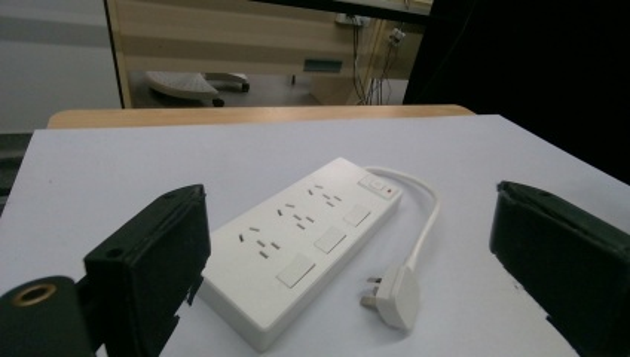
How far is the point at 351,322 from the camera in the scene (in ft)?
0.768

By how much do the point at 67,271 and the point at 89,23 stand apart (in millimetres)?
1182

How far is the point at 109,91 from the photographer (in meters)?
1.214

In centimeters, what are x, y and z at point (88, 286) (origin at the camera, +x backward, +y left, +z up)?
(-6.0, 4.3, -2.0)

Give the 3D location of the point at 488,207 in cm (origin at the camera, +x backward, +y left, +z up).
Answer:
(-39.3, -21.2, -3.5)

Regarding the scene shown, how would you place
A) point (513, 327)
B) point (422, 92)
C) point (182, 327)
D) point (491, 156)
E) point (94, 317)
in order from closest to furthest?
1. point (94, 317)
2. point (182, 327)
3. point (513, 327)
4. point (491, 156)
5. point (422, 92)

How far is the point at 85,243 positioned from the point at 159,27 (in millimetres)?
1196

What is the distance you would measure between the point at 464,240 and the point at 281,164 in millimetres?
217

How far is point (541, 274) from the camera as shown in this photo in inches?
2.96

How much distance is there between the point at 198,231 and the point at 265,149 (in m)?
0.324

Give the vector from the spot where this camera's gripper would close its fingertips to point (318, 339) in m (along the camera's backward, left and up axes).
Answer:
(-0.105, 0.007, -0.102)

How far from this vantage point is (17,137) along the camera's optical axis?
116.7 centimetres

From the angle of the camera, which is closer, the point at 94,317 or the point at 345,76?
the point at 94,317

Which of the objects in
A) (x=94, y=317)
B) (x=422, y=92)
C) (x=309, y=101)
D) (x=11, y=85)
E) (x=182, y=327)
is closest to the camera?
(x=94, y=317)

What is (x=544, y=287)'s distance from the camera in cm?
7.5

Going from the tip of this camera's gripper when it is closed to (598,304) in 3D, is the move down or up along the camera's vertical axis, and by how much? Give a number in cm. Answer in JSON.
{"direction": "down", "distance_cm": 1.7}

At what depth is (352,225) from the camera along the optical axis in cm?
28.2

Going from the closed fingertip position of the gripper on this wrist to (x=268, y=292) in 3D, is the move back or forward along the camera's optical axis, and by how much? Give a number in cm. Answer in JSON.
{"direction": "forward", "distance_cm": 9.9}

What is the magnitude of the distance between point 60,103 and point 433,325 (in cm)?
142.0

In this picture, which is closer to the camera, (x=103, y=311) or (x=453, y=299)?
(x=103, y=311)

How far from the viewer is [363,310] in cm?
24.3

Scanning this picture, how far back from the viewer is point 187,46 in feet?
4.171

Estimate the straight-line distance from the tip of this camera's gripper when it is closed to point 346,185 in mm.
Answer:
219

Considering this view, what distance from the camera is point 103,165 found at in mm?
320

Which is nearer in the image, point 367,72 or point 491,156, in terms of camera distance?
point 491,156

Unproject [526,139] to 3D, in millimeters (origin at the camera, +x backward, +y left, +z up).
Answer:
(-617, -407, 77)

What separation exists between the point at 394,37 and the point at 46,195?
5.457ft
